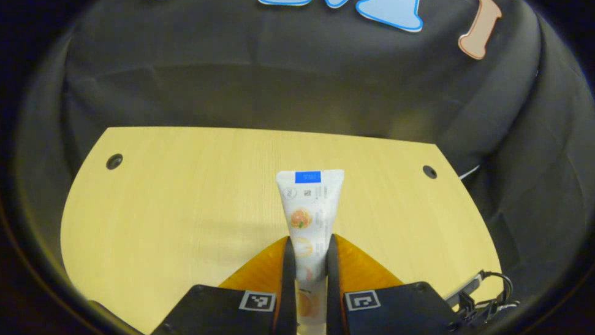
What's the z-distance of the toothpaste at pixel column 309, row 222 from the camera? The toothpaste at pixel column 309, row 222 has a depth from the camera of 12.5 centimetres.
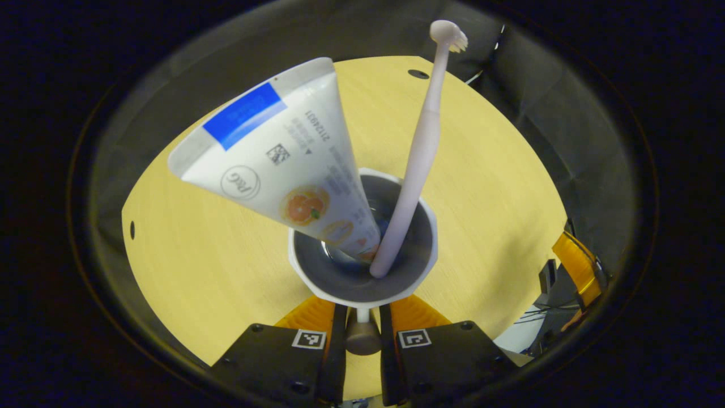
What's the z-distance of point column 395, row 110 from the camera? Point column 395, row 110 has a depth from the camera of 25.4 centimetres.
